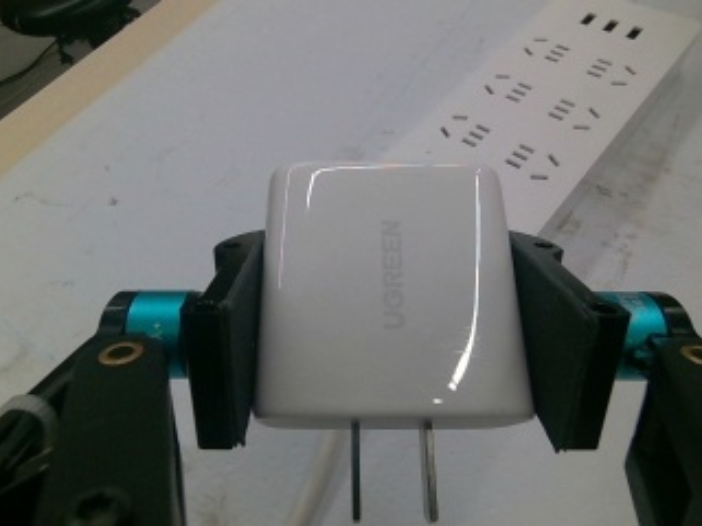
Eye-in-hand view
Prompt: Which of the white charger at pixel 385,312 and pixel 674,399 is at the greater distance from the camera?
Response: The white charger at pixel 385,312.

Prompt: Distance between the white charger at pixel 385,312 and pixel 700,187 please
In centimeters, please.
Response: 24.4 cm.

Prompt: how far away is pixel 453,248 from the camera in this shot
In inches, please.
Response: 3.8 in.

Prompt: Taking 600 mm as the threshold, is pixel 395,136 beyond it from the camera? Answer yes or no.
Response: No.

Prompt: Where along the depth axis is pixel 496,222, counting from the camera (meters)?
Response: 0.100 m.

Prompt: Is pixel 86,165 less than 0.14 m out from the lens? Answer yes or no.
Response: No.

